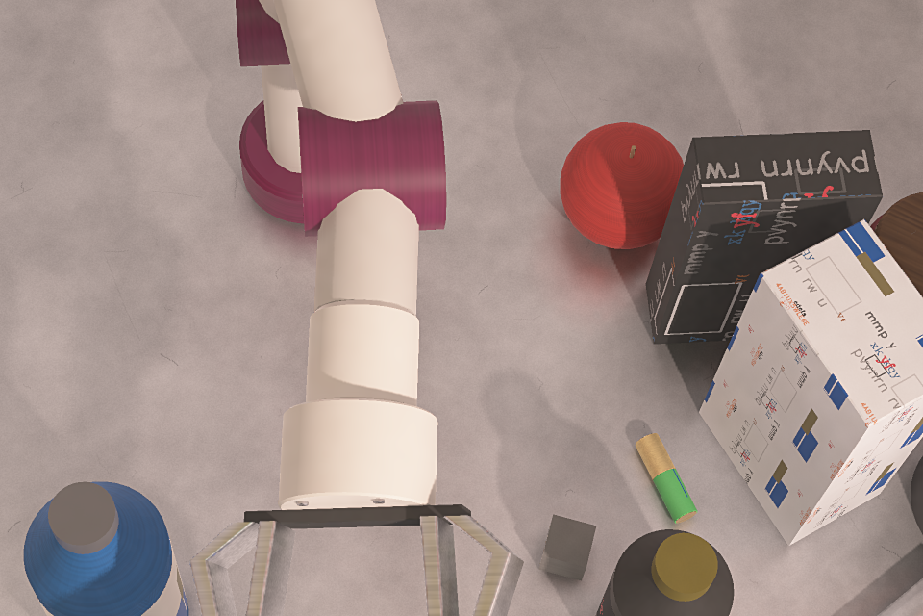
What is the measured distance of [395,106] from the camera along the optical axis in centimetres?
84.4

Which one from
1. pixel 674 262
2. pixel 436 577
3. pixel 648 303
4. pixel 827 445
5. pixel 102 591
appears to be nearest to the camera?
pixel 436 577

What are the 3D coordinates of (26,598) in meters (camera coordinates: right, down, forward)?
(-0.233, 0.155, 1.001)

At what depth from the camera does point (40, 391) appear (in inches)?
41.41

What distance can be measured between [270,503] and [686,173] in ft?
0.952

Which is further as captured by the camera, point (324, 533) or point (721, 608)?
point (324, 533)

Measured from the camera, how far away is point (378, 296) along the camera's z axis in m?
0.815

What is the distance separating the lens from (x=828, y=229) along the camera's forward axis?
0.966 meters

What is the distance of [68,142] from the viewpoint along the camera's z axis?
1.120m

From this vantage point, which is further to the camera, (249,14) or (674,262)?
(674,262)

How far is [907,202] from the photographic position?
1022 mm

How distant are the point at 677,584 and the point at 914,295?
0.592 ft

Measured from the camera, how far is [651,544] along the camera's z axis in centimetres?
92.3

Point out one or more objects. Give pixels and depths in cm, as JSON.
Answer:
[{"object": "box", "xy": [751, 221], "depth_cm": 95.1}, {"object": "cube", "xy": [567, 547], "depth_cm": 100.3}]

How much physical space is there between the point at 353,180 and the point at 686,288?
10.19 inches

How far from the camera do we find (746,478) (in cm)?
104.6

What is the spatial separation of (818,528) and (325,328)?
14.21 inches

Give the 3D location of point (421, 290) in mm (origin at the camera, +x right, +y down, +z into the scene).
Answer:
(-23, -10, 1091)
